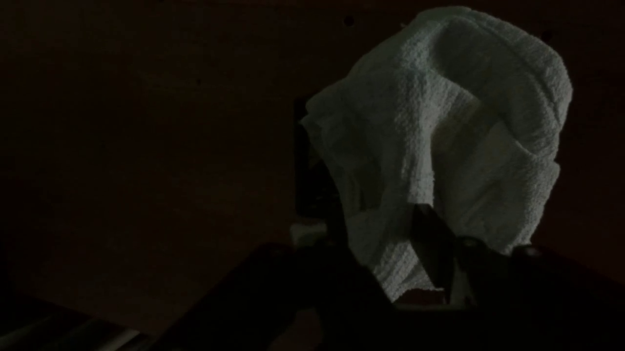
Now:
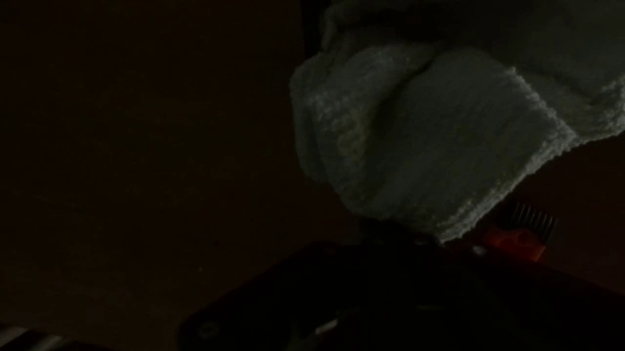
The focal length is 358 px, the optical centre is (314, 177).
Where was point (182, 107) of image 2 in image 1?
[229, 181]
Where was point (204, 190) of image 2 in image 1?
[250, 239]
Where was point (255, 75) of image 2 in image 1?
[277, 157]
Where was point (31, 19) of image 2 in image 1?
[130, 127]
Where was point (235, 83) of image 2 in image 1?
[263, 163]
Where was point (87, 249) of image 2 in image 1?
[178, 279]
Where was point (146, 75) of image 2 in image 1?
[204, 161]
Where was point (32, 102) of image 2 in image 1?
[135, 181]
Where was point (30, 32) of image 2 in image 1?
[130, 136]
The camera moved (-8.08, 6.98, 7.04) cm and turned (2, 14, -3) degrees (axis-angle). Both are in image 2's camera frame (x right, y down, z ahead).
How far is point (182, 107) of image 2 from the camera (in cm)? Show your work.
In image 1: (229, 181)
Lens distortion: small
With the camera's turn undone = (229, 181) rotated by (-2, -14, 3) degrees = (128, 187)
Shift in y = 187 - 107 = 80 px
Pixels from centre = 187 - 177 = 10 px
Depth = (focal length · move down - pixels from centre · move ahead) / shift = (358 · 6.98 - 10 · 7.04) / 80 = (2498.84 - 70.4) / 80 = 2428.44 / 80 = 30.4 cm
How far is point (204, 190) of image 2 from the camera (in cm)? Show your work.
In image 1: (250, 239)
Lens distortion: small
With the camera's turn undone = (250, 239) rotated by (-2, -14, 3) degrees = (149, 251)
Shift in y = 251 - 190 = 61 px
Pixels from centre = 251 - 177 = 74 px
Depth = (focal length · move down - pixels from centre · move ahead) / shift = (358 · 6.98 - 74 · 7.04) / 61 = (2498.84 - 520.96) / 61 = 1977.88 / 61 = 32.4 cm
